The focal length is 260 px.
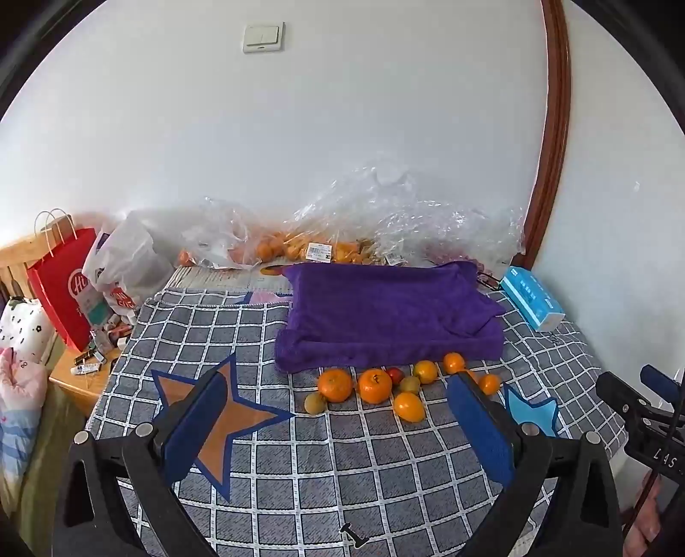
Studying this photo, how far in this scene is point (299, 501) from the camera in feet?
0.64

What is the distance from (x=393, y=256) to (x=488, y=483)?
1.485 ft

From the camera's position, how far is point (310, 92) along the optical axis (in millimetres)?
440

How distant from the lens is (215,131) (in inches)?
18.31

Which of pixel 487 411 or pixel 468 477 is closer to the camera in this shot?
pixel 487 411

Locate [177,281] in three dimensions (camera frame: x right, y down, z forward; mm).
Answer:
(-328, -33, 467)

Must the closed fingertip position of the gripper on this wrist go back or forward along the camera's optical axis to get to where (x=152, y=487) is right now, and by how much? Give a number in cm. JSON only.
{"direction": "back", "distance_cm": 9.1}

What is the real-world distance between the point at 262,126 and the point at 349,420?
0.58m

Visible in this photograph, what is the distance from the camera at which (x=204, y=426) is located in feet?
0.26

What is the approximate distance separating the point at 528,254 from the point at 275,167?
77.9 cm

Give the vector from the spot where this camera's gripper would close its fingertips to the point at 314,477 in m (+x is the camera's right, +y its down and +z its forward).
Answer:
(-0.023, 0.144, 0.087)

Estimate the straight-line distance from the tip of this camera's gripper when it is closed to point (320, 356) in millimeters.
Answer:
208

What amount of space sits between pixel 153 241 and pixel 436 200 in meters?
0.77

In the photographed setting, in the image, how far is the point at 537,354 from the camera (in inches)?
14.36

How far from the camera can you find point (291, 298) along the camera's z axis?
1.492 ft

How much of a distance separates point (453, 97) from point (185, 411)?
2.363 ft

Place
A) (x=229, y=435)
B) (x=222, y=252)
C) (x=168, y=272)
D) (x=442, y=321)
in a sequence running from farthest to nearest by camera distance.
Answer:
(x=168, y=272)
(x=222, y=252)
(x=442, y=321)
(x=229, y=435)

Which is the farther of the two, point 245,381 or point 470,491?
point 245,381

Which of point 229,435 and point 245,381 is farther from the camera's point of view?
point 245,381

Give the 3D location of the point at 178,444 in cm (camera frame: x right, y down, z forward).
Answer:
(-4.9, 4.5, 6.1)

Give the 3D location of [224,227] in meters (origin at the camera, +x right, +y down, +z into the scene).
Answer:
(-0.191, -0.119, 0.404)

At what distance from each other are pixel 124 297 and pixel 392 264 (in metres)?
0.64

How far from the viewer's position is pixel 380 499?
0.20 meters

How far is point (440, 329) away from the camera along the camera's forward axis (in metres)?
0.41

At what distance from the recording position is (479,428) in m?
0.08

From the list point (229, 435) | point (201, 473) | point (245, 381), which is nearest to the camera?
point (201, 473)

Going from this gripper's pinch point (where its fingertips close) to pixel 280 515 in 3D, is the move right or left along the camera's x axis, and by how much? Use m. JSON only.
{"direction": "left", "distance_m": 0.054}
